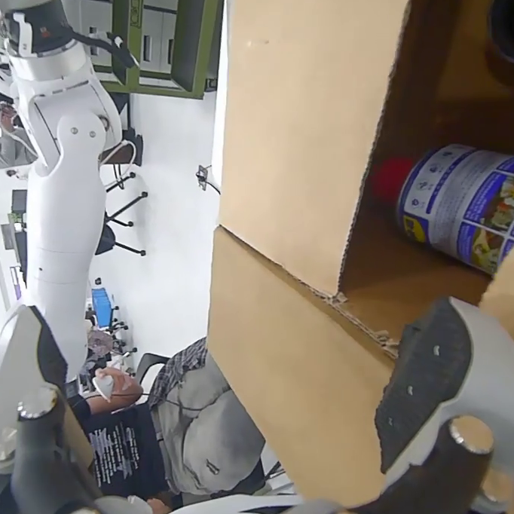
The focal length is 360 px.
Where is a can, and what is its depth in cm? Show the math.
Position in the image: (463, 206)
Endpoints: (436, 248), (479, 150)
Apparent size = sqrt((479 - 436)^2 + (248 - 150)^2) = 107 px
Actual size: about 6.1 cm
Distance from the camera = focal length * actual size / apparent size = 360 * 6.1 / 107 = 20.5 cm
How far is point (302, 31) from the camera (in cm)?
15.8
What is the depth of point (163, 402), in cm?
110.6
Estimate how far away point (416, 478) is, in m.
0.063
